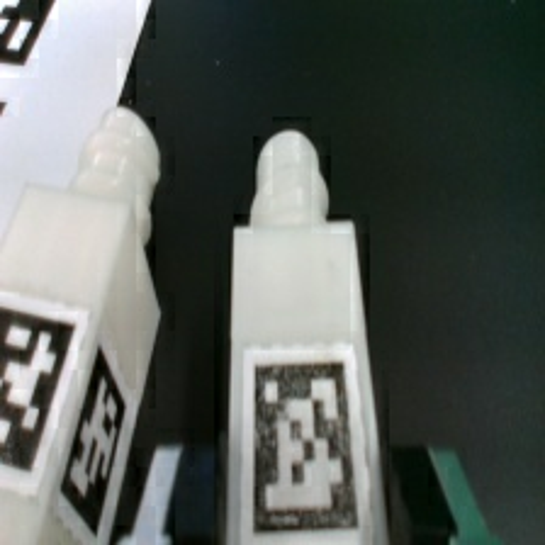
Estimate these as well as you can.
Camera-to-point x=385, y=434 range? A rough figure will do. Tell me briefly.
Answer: Roughly 11 cm from the viewpoint.
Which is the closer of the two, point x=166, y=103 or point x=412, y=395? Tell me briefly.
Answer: Point x=412, y=395 is in front.
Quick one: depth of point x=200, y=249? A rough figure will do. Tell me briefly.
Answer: 13 cm or so.
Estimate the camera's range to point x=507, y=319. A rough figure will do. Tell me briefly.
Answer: About 12 cm from the camera.
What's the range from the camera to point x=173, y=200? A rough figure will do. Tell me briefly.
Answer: Estimated at 14 cm.
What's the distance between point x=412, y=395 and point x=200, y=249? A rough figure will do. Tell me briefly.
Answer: Estimated: 7 cm.
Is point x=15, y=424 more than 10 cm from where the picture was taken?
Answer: No
